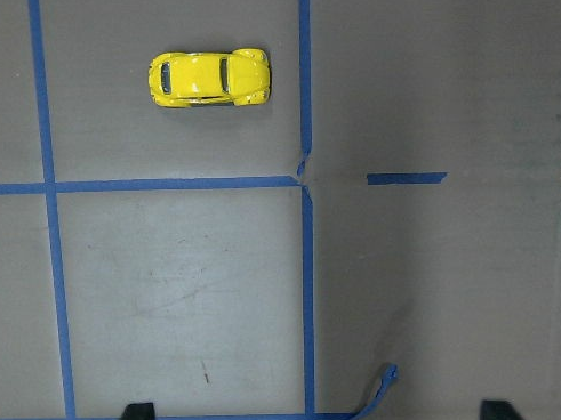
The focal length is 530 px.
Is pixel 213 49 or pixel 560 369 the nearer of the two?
pixel 213 49

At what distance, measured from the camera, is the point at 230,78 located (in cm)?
45.1

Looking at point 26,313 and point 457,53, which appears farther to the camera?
point 26,313

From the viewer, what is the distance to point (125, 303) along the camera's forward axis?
51.6cm

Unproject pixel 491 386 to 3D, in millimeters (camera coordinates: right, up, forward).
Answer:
(212, -177, 527)

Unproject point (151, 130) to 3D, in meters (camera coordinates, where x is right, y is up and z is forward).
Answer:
(-0.120, 0.074, 0.491)

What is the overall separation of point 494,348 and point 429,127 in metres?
0.23

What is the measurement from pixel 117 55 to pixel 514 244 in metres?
0.41

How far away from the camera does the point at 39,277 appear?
0.51 meters

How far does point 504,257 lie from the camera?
0.51m

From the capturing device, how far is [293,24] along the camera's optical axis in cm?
47.5

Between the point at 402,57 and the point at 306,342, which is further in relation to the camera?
the point at 306,342

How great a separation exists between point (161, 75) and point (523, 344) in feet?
1.40

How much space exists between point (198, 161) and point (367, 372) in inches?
10.48

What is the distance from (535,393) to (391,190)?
256 mm

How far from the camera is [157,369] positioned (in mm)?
526

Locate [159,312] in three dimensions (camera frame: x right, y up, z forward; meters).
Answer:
(-0.119, -0.100, 0.517)

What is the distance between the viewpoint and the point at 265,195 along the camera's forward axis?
49.9 cm

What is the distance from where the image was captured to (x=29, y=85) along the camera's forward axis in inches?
19.04

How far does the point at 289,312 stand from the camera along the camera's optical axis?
1.694 feet

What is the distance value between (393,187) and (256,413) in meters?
0.27
